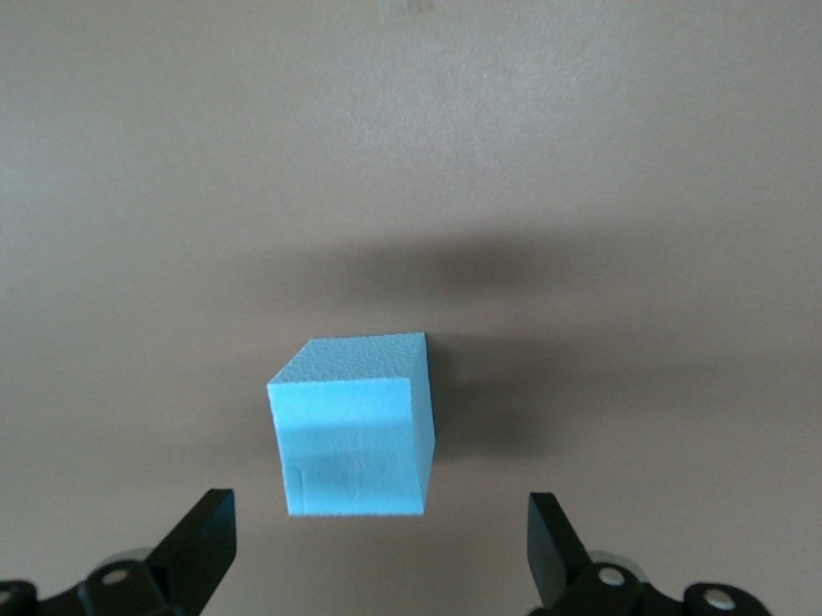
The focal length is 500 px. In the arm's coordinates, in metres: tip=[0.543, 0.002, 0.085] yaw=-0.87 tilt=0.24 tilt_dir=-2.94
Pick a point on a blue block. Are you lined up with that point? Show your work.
Blue block: pixel (349, 398)
Going straight down, the gripper lands at: (395, 457)
Offset right in the image ≈ -0.017 m
Offset up in the image ≈ 0.023 m
Image right, in the arm's axes = (cos(yaw), sin(yaw)) = (cos(-0.87), sin(-0.87)) = (0.645, -0.764)
Image up, in the arm's axes = (-sin(yaw), cos(yaw)) = (0.764, 0.645)
Move = offset right × image right + offset up × image up = -0.017 × (0.645, -0.764) + 0.023 × (0.764, 0.645) = (0.007, 0.028) m
Target = tip + move = (0.543, 0.002) + (0.007, 0.028) = (0.550, 0.030) m
Length of the move = √(0.007² + 0.028²) = 0.029 m
Lined up (within 0.02 m)? 0.029 ≥ 0.02, so no
